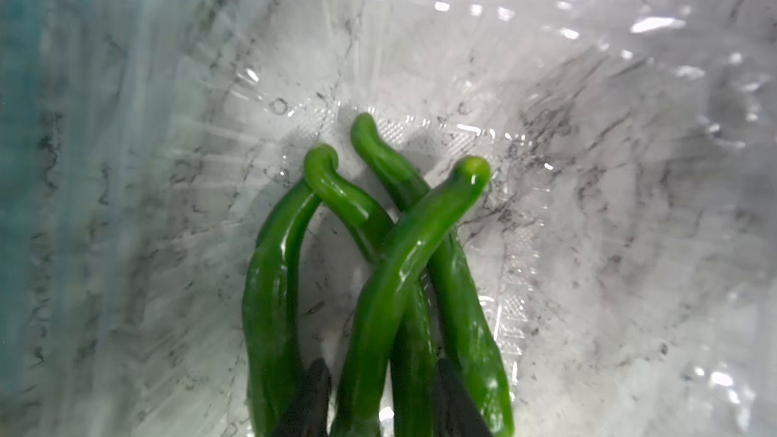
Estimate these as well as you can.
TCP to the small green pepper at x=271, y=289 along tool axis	0.015 metres
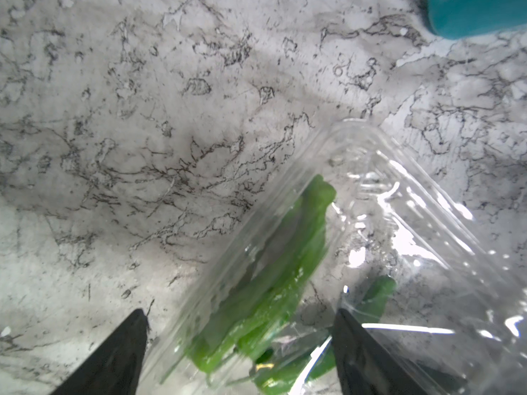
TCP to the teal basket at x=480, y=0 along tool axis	0.075 metres
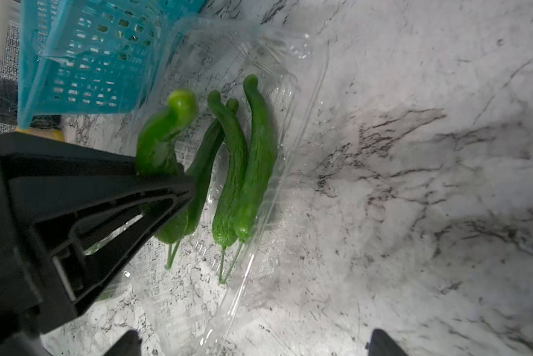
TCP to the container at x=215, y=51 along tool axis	0.214 metres
